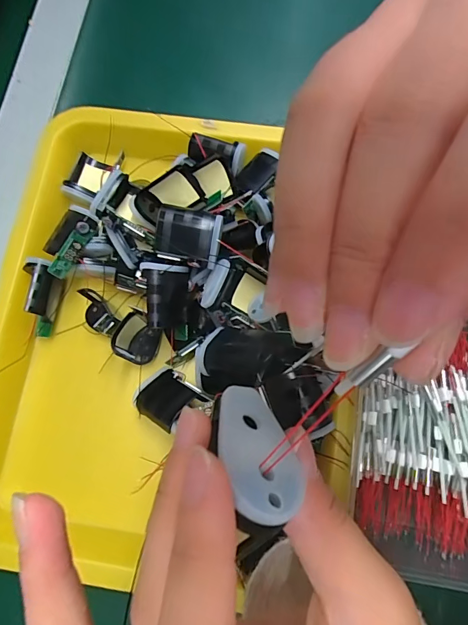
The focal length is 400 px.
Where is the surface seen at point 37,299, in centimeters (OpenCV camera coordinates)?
(-13.8, -0.9, 27.8)

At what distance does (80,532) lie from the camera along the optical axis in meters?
0.26

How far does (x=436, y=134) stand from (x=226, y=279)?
19.0cm

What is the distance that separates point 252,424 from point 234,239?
7.59 inches

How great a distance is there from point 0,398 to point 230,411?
24.5 cm

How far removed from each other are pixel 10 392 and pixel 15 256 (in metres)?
0.10

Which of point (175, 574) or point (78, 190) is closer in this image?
point (175, 574)

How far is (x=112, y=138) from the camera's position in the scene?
1.063 feet

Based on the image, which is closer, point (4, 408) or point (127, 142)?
point (4, 408)

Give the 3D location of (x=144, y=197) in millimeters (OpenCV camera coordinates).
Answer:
(-61, -78, 270)

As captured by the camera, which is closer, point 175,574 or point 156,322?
point 175,574

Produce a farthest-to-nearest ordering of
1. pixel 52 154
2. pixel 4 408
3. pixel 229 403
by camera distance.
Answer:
pixel 52 154 → pixel 4 408 → pixel 229 403

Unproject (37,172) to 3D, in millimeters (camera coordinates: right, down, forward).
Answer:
(-153, -109, 308)

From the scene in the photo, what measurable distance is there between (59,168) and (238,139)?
0.474ft

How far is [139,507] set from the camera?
0.928 ft

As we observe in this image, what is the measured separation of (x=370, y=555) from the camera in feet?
0.35

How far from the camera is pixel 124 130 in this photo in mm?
318

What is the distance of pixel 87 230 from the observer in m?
0.28

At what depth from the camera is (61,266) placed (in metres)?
0.28

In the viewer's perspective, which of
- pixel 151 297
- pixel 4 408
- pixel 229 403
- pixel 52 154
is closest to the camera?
pixel 229 403

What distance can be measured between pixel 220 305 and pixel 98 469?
166mm

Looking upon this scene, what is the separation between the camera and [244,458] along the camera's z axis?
95mm

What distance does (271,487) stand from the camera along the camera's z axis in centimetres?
9.3
